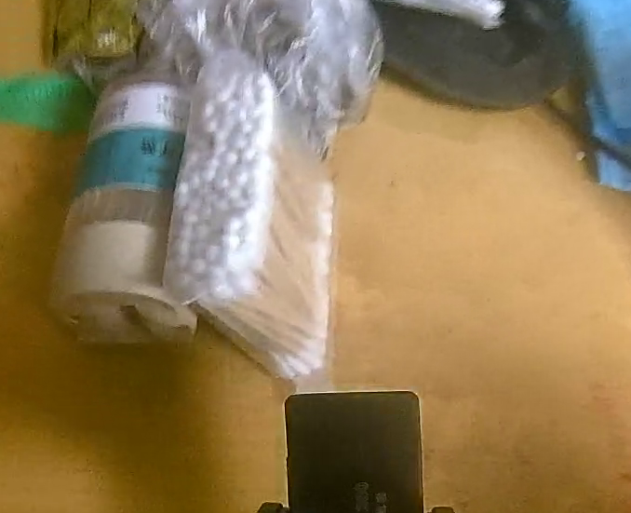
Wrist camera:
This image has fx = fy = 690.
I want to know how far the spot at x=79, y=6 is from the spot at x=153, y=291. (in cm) 13.8
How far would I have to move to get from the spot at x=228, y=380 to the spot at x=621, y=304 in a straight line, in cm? 19.2
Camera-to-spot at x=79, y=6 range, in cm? 25.0
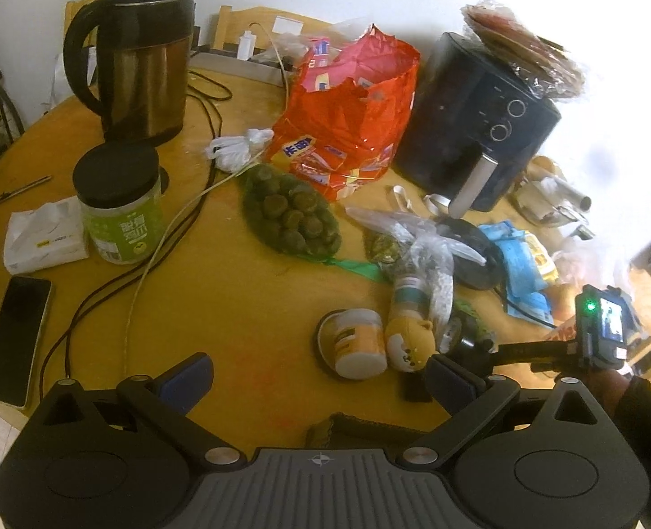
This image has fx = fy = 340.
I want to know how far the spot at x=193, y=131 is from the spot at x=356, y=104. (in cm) 32.5
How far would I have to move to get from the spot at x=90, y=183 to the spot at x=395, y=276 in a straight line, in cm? 37.9
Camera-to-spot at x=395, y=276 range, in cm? 43.7
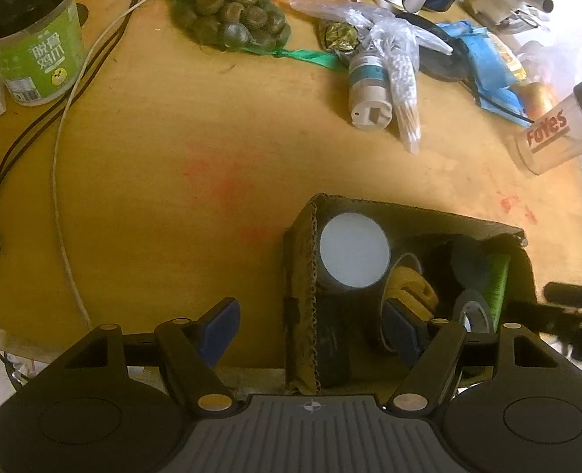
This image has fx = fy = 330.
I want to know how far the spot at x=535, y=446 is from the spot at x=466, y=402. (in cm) 1.9
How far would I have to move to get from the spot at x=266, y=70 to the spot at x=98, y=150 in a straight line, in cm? 19.2
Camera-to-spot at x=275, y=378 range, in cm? 24.5
